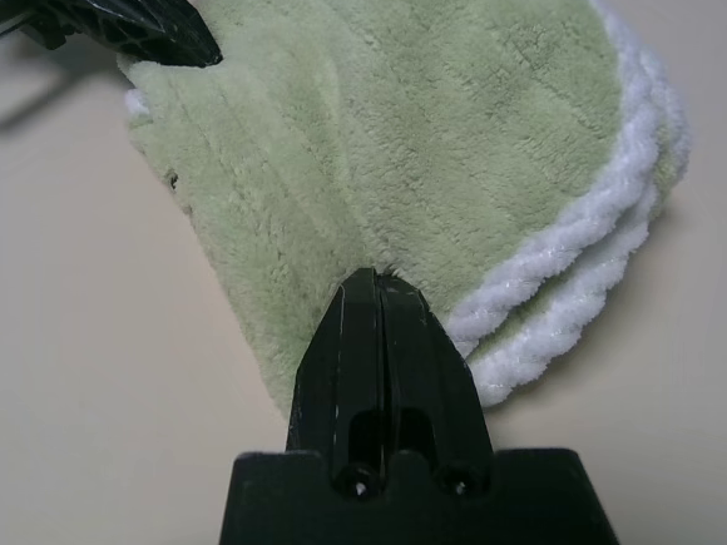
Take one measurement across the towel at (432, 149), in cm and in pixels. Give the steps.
Actual span ≈ 12.6 cm
Opposite edges: (214, 269), (635, 39)
Span in the image = sqrt((635 - 214)^2 + (269 - 39)^2) = 480 px
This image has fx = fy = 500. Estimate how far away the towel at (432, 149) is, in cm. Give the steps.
Distance = focal length * actual span / span in the image = 500 * 12.6 / 480 = 13.1 cm
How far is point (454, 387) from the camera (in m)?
0.085
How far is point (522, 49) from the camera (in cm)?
13.1
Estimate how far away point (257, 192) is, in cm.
13.7
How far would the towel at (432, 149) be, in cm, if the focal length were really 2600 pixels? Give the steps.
Distance = focal length * actual span / span in the image = 2600 * 12.6 / 480 = 68.2 cm
